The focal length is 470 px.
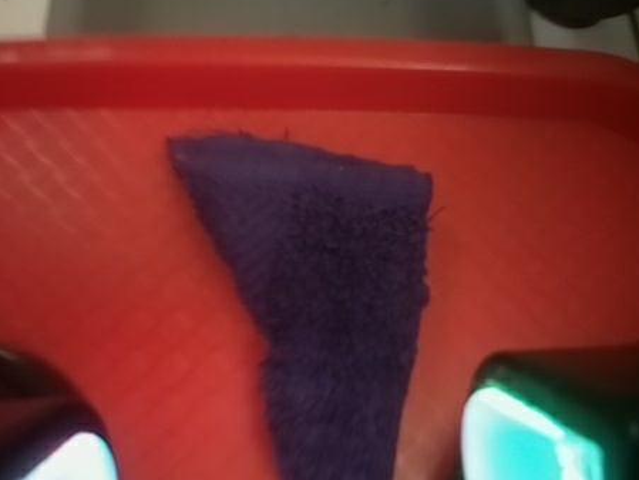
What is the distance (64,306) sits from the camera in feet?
0.423

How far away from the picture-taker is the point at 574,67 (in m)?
0.142

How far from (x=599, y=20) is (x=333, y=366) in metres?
0.159

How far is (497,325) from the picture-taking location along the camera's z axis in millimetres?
140

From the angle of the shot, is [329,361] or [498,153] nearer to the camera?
[329,361]

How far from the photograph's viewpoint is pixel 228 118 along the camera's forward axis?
0.148m

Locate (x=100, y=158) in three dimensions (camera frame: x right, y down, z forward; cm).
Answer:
(-6.8, -2.5, 14.2)

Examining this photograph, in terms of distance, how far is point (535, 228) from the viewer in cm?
14.9

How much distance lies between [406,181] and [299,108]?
0.044m

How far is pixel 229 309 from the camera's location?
134 millimetres

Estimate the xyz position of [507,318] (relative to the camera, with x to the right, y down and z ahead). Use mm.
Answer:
(56, 23, 141)

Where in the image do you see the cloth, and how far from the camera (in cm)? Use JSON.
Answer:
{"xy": [323, 311], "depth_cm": 11.7}

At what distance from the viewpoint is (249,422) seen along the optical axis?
126mm

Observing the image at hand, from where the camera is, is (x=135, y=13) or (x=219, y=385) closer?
(x=219, y=385)

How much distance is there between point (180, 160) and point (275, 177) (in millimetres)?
28

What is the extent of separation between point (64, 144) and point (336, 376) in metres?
0.109

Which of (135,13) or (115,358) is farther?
(135,13)

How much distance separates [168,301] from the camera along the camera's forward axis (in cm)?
13.2
